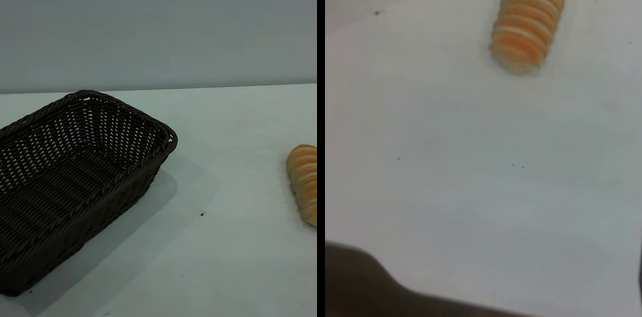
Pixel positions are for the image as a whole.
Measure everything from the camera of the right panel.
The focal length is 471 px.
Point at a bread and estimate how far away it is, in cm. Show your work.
Position in the image: (527, 10)
Endpoints: (499, 3), (559, 21)
Size in pixels = √((559 - 499)² + (21 - 3)²) = 63 px
Actual size ≈ 6.6 cm
Depth = focal length × actual size / size in pixels = 471 × 6.6 / 63 = 49.3 cm
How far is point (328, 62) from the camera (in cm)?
48.2
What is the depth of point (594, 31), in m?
0.527
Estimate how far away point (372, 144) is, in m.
0.450
